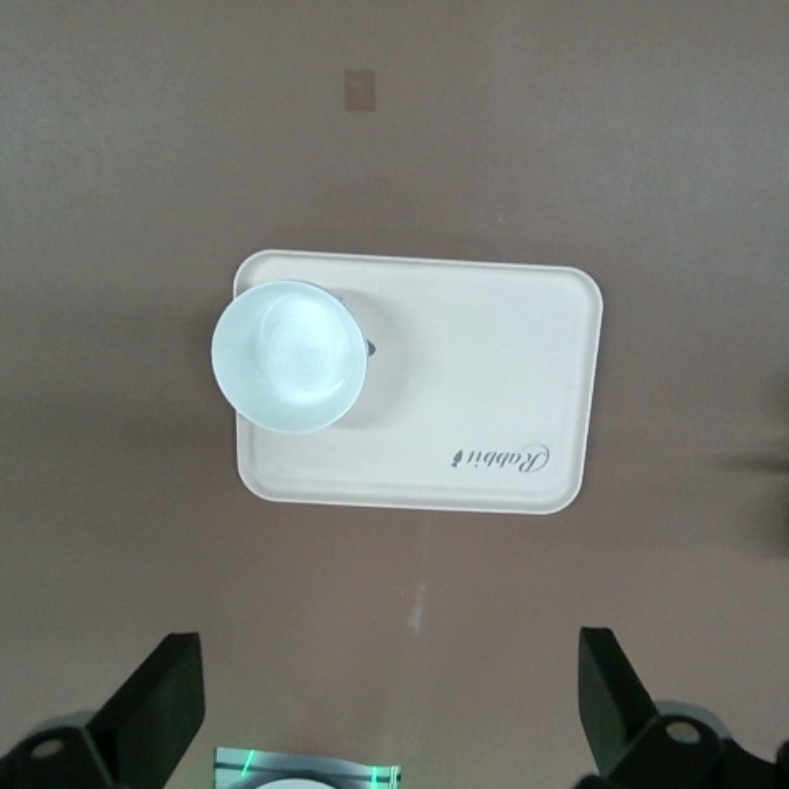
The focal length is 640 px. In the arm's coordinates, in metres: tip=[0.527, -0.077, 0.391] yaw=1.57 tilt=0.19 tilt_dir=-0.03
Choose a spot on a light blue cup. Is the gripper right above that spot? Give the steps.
Light blue cup: at (288, 349)
Going straight down, the gripper lands at: (424, 348)
Gap right in the picture ≈ -0.112 m
Gap up in the picture ≈ 0.005 m
Picture right, in the arm's axes = (cos(yaw), sin(yaw)) = (cos(1.57), sin(1.57)) = (0.001, 1.000)
Picture up, in the arm's axes = (-sin(yaw), cos(yaw)) = (-1.000, 0.001)
Move = gap right × picture right + gap up × picture up = -0.112 × (0.001, 1.000) + 0.005 × (-1.000, 0.001) = (-0.005, -0.112) m
Target = tip + move = (0.527, -0.077) + (-0.005, -0.112) = (0.522, -0.189) m
Length of the move = √((-0.005)² + (-0.112)²) = 0.112 m
Lined up (within 0.02 m)? 0.112 ≥ 0.02, so no
